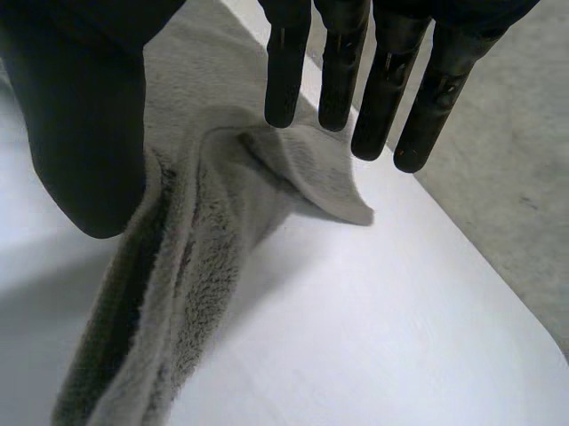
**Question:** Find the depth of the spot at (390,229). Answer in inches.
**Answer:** approximately 16.9 in

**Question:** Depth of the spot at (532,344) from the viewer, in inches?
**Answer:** approximately 19.7 in

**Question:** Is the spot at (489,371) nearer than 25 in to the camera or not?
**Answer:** yep

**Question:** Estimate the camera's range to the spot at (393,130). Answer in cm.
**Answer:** approximately 63.2 cm

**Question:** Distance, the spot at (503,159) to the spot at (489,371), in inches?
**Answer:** approximately 13.6 in

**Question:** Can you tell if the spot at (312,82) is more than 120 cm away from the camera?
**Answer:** nope

